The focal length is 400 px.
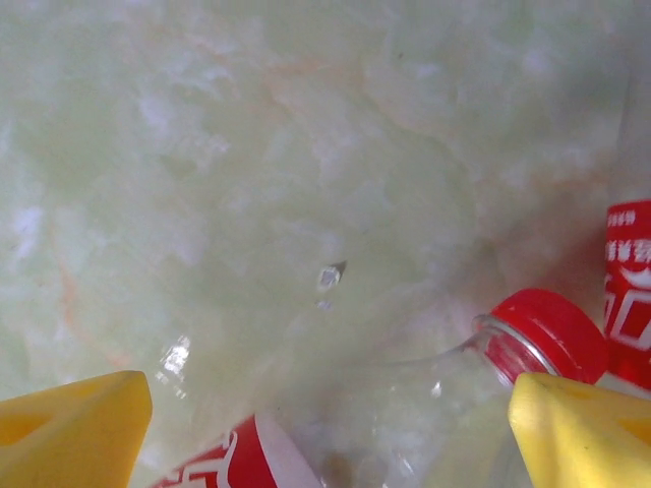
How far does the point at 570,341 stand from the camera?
90mm

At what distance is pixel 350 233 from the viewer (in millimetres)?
128

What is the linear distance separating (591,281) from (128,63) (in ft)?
0.542

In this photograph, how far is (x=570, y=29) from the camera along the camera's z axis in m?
0.127

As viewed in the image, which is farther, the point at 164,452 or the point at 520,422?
the point at 164,452

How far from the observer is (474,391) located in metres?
0.127

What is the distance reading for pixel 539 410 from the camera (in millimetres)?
79

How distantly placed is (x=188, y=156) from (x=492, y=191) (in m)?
0.098

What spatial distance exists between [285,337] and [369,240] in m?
0.041

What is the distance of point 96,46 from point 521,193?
14.6 cm

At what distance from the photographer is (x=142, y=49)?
129 millimetres

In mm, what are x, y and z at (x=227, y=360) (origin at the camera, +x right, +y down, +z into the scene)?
(-32, 38, 129)

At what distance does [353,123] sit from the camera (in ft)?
0.420

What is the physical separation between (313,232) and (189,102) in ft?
0.191

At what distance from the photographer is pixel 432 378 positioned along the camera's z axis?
128 millimetres

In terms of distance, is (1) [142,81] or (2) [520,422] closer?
(2) [520,422]

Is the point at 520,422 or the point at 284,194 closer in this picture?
the point at 520,422

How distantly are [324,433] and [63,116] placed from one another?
13.4cm

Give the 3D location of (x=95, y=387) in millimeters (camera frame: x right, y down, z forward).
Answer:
(-46, 29, 79)

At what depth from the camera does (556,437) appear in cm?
7.4

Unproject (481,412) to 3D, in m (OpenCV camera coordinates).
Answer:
(0.050, 0.054, 0.128)
